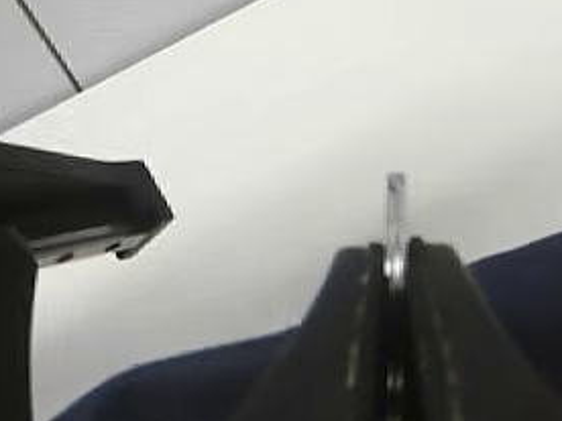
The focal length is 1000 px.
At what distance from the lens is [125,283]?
1.983ft

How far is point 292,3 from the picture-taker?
31.24 inches

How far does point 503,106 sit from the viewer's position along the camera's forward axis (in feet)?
1.93

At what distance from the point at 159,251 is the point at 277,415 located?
0.54 metres

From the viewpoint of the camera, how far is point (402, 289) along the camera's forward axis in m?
0.10

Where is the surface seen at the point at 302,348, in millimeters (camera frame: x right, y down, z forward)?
(2, 13, 94)

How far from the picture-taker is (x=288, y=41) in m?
0.75

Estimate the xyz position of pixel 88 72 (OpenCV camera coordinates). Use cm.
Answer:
(-15.2, -11.1, 81.1)

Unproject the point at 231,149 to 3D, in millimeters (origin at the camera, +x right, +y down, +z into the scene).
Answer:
(-33, -41, 671)

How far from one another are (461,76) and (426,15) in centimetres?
9.1

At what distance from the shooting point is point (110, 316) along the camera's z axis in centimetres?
58.7

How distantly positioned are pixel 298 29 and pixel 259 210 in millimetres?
206

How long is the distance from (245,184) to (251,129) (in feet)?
0.19

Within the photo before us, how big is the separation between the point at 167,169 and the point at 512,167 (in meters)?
0.24

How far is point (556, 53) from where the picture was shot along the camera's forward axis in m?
0.60

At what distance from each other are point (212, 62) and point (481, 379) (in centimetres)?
69.9

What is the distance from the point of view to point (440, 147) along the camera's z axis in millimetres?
583

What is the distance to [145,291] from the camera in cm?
59.1
